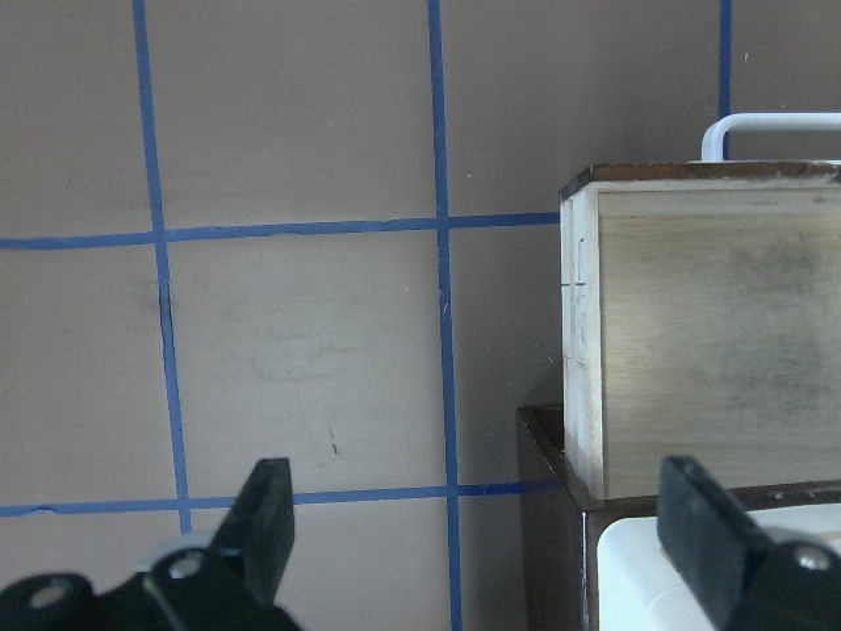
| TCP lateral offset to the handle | right: 20.3 cm |
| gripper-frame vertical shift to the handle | up: 10.9 cm |
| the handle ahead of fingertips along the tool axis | 24.4 cm |
